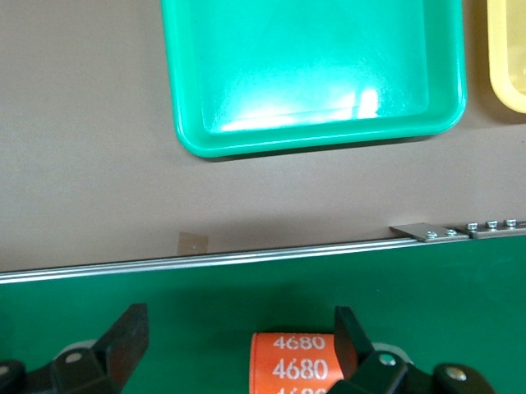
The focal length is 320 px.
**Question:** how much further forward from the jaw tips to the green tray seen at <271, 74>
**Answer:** Something like 0.152 m.

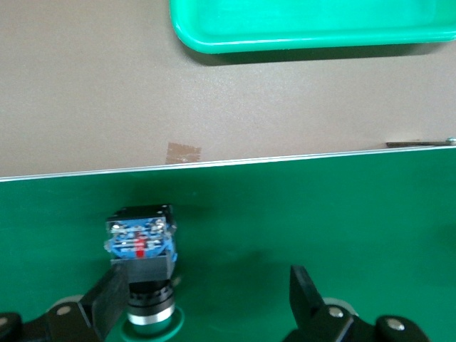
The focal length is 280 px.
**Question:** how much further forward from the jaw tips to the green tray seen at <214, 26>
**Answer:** Something like 0.092 m.

